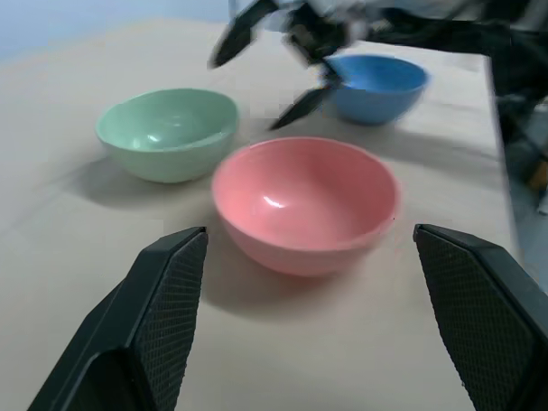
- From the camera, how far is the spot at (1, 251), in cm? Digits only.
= 26.9
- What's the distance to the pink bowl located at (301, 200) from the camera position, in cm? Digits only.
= 29.8
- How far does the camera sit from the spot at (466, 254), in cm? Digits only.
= 7.4
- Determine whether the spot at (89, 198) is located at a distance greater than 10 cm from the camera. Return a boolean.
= True
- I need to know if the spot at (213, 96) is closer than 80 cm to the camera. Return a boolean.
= True
